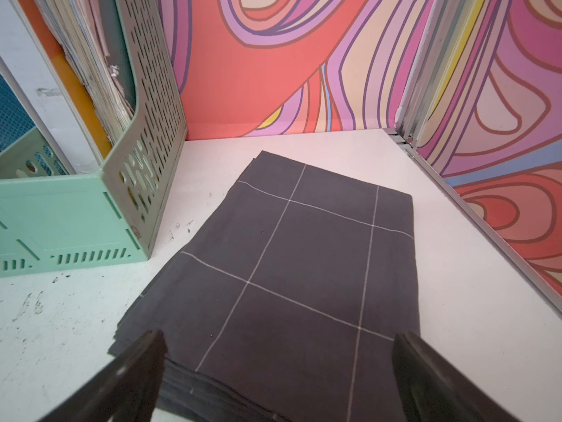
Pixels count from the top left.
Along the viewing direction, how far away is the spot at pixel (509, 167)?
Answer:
Close to 10.8 in.
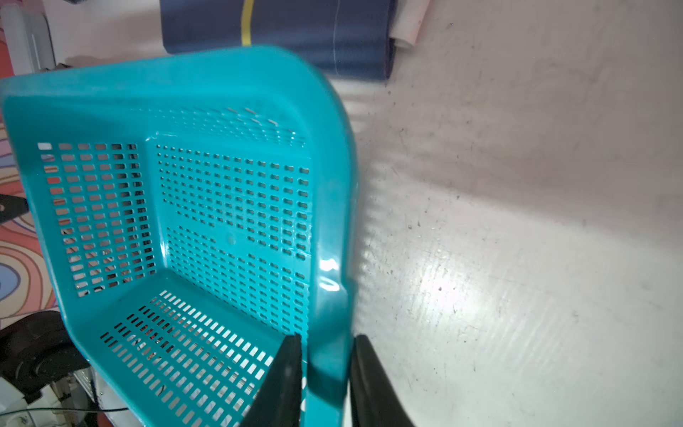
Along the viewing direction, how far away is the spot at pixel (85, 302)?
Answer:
Close to 10.2 in.
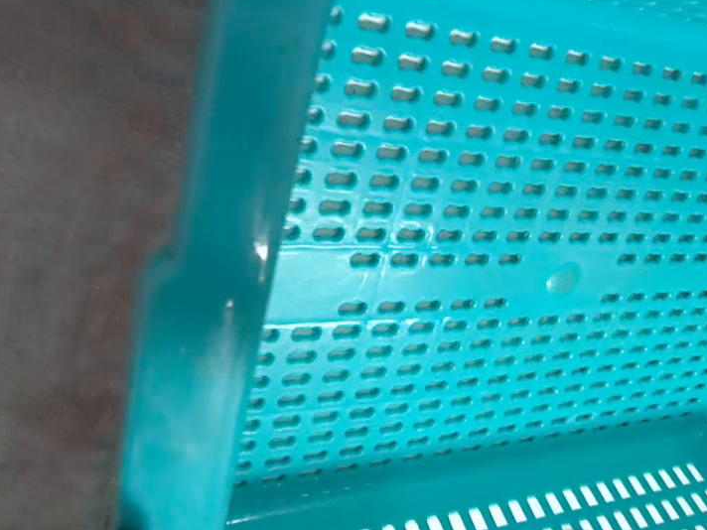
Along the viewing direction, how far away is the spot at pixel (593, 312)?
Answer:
Close to 11.1 in.
